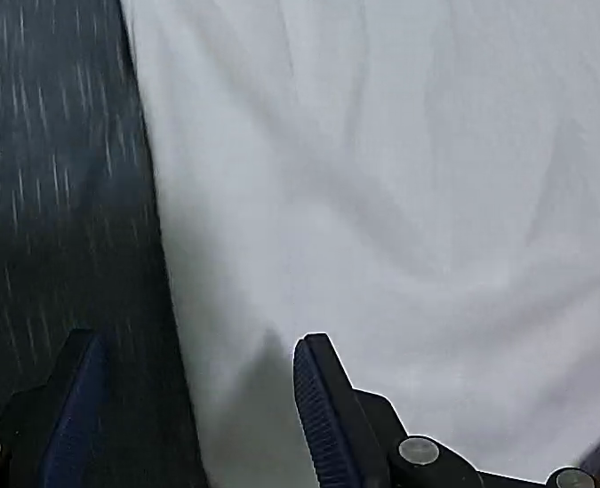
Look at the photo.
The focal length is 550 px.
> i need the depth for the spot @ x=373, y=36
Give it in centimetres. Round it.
21 centimeters
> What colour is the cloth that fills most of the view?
The cloth is white.
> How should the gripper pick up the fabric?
Pinch it gently near its edge and lift slowly so it doesn't slip or snag.
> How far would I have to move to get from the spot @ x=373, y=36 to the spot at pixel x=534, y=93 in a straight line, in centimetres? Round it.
11 centimeters
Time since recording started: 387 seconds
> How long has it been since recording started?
It has been 387 seconds since recording started.
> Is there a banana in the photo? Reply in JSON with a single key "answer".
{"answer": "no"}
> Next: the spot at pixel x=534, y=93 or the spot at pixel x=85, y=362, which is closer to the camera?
the spot at pixel x=85, y=362
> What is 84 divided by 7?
84 divided by 7 is 12.
